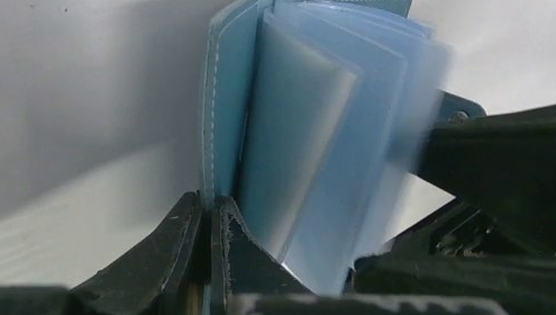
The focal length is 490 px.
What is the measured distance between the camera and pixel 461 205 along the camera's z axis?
16.24 inches

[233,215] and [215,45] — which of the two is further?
[215,45]

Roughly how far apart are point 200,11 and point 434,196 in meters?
0.262

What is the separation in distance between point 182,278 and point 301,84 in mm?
91

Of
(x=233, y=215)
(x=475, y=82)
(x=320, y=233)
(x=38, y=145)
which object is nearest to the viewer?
(x=233, y=215)

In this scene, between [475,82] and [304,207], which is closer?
[304,207]

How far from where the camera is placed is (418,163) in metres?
0.179

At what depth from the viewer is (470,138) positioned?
172mm

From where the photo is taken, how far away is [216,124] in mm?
154

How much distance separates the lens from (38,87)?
133 mm

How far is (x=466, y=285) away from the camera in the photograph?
121 millimetres

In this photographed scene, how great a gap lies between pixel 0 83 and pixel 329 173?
0.337 ft

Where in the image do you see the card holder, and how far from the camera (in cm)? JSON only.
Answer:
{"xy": [230, 87], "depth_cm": 16.3}

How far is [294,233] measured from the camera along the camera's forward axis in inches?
6.82

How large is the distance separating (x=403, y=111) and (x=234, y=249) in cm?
8.0

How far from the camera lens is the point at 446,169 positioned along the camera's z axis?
18.0cm

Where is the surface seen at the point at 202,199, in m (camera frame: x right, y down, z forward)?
(-0.021, 0.012, 0.133)

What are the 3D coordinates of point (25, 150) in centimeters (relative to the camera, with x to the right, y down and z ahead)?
(-7.6, -0.2, 13.9)
